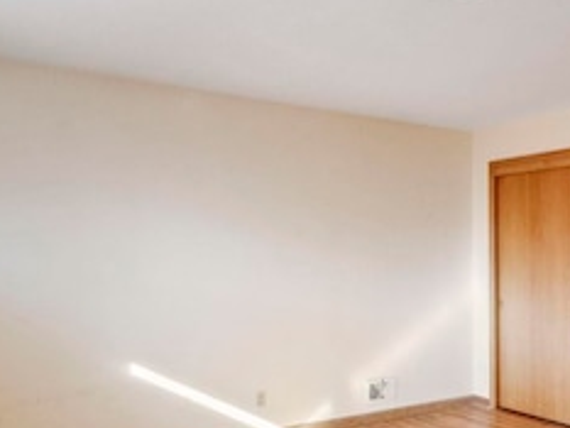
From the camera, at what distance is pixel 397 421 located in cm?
489

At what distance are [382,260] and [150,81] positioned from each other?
86.1 inches

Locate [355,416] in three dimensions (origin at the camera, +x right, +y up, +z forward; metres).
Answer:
(0.60, -1.65, 4.83)

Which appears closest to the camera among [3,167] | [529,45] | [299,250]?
[529,45]

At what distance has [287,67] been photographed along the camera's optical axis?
12.8 ft

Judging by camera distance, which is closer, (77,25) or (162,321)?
(77,25)

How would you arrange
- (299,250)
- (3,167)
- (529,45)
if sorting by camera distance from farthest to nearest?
(299,250) → (3,167) → (529,45)

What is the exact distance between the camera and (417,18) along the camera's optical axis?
3.00 meters

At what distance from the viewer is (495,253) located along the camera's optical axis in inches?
208

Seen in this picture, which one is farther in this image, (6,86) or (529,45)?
(6,86)

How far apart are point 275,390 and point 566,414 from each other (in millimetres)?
2308

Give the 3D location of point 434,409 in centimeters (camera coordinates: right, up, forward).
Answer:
(134, -173, 514)

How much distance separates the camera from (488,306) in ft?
17.4

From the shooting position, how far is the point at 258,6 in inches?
118

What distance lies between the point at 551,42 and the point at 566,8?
47cm

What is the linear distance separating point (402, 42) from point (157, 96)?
1810 mm

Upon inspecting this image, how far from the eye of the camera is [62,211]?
414 centimetres

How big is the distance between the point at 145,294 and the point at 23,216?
84 cm

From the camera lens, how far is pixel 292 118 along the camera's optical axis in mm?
4853

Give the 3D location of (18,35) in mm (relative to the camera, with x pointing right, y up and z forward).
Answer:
(-1304, 892, 3643)

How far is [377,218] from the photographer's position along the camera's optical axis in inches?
201

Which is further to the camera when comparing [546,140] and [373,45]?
[546,140]

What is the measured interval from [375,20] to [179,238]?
209 centimetres
